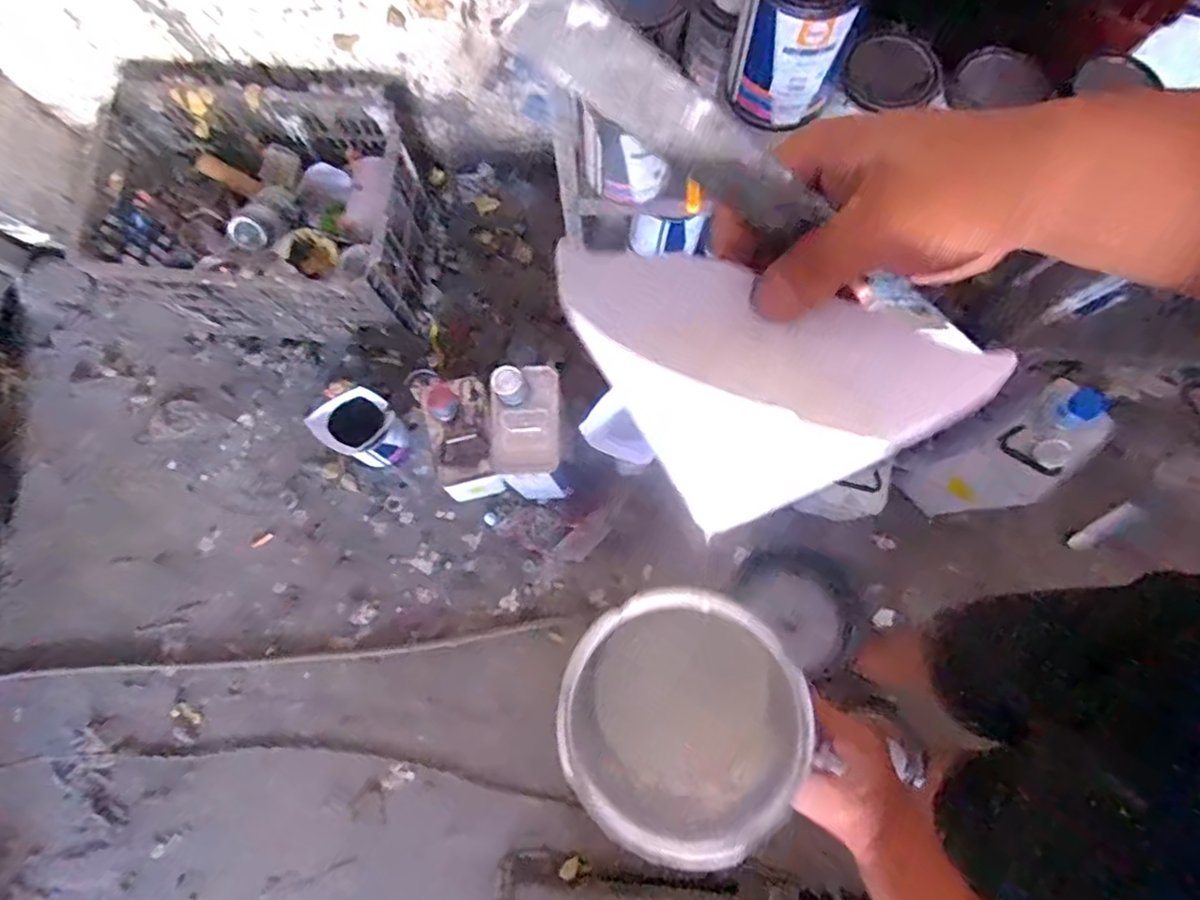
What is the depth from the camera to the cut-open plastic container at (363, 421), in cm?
112.7
